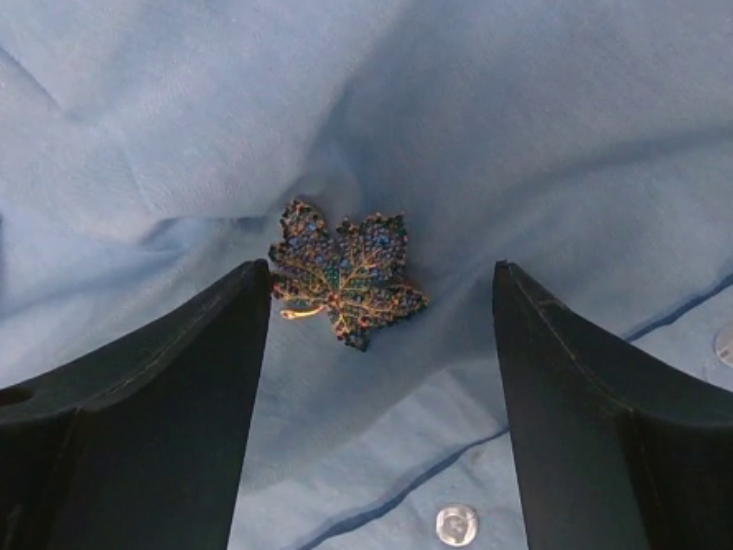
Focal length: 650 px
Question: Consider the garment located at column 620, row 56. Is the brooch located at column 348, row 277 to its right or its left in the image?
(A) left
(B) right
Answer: A

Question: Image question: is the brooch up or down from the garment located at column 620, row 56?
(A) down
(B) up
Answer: A

